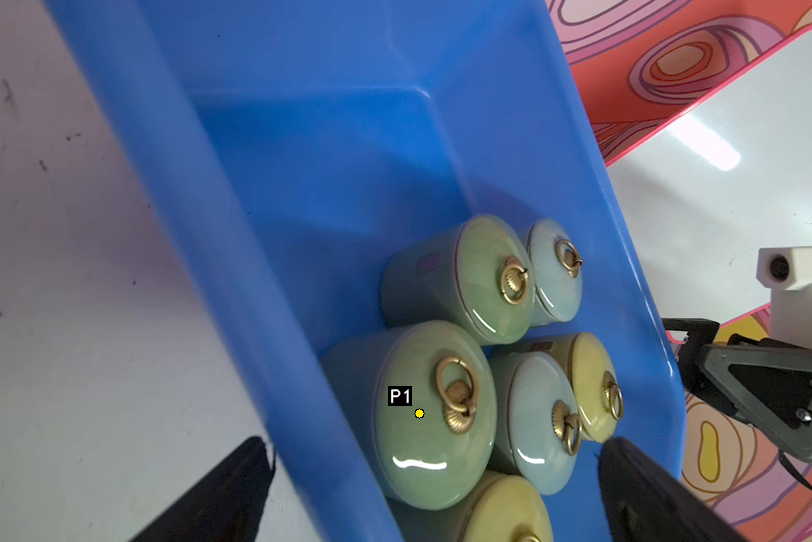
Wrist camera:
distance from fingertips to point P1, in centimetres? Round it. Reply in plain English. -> Estimated at 5 cm.
